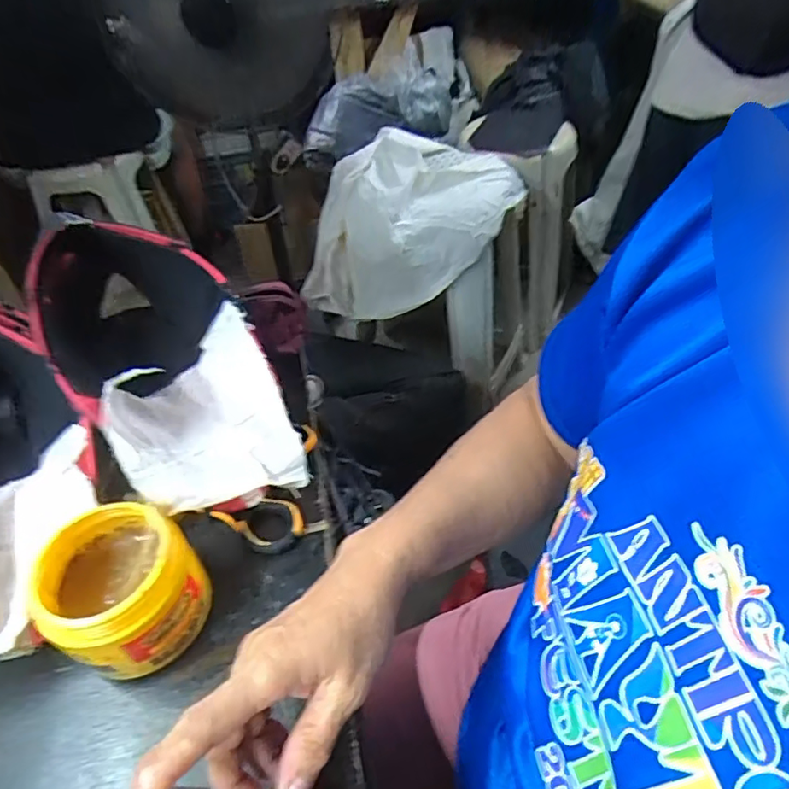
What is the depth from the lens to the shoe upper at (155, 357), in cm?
46.4
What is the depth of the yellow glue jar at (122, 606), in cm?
40.0
